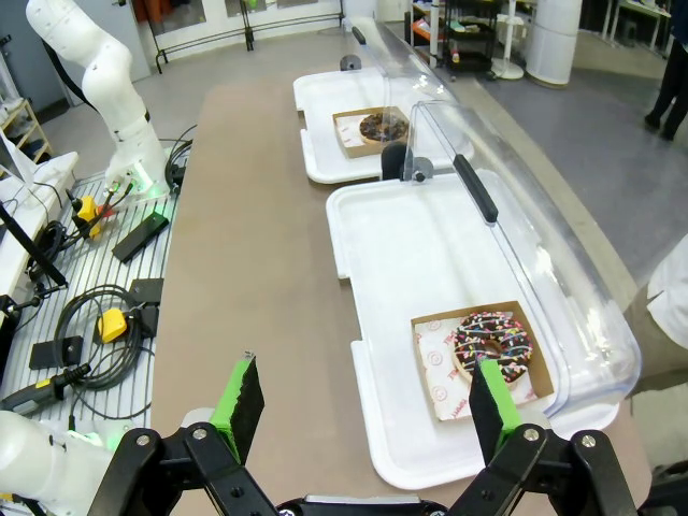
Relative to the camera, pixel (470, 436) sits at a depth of 39.1 centimeters.
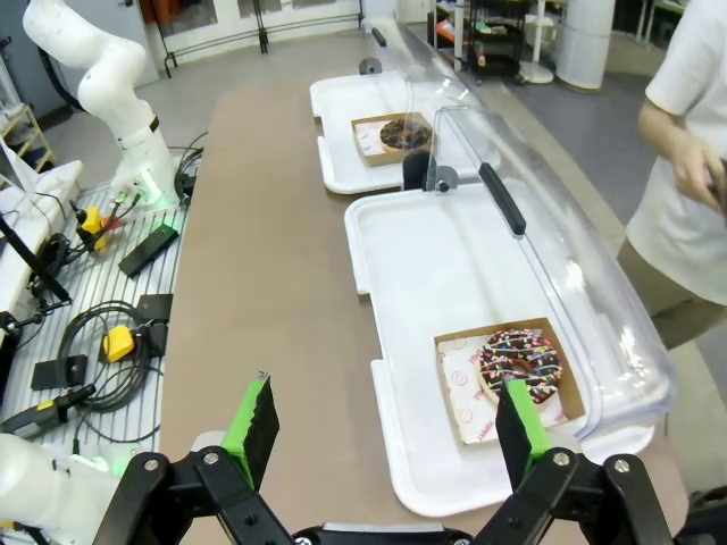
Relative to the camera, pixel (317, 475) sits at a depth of 40.4 centimeters.
